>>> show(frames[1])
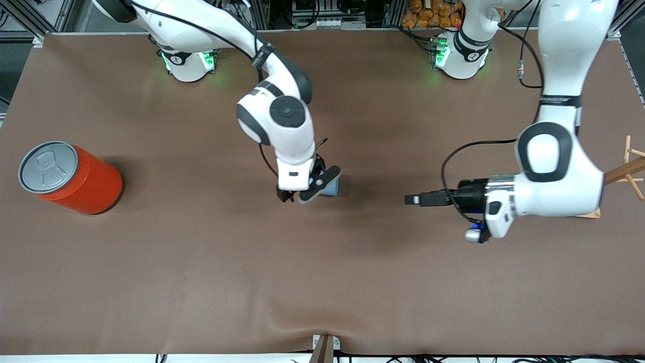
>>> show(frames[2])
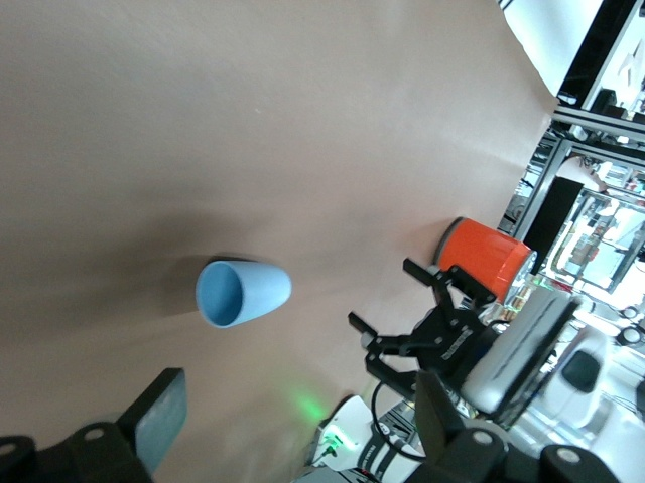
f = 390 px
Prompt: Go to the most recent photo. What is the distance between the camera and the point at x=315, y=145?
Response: 52.1 cm

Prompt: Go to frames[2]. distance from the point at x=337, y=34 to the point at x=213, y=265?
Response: 31.0 cm

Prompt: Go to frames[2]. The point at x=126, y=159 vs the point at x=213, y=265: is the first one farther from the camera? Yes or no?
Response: No

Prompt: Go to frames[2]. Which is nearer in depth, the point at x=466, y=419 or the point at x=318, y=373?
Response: The point at x=466, y=419

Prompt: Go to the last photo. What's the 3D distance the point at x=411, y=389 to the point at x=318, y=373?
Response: 45.9 cm

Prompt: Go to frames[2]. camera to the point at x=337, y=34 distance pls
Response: 46.3 cm

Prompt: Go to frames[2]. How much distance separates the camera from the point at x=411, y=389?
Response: 40.7 cm

